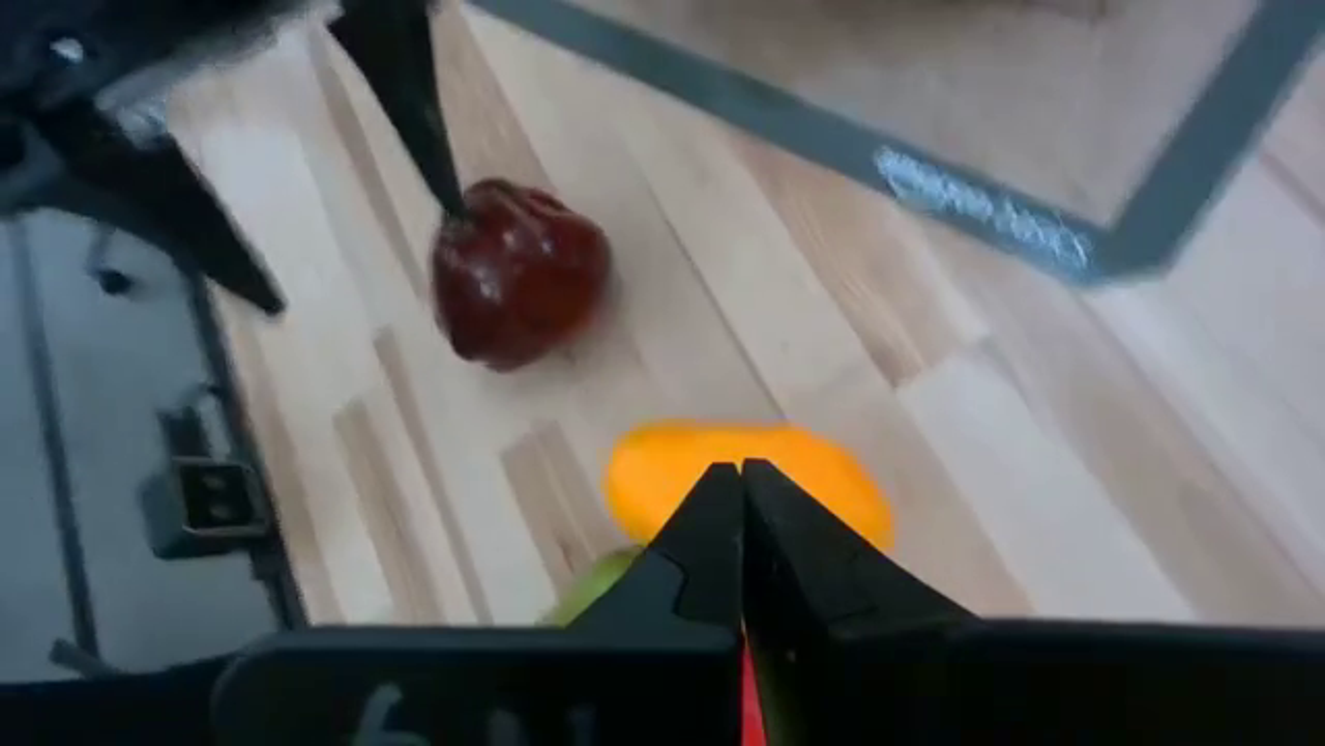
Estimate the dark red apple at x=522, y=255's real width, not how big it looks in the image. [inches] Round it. 3 inches
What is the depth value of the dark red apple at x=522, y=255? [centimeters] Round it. 27 centimeters
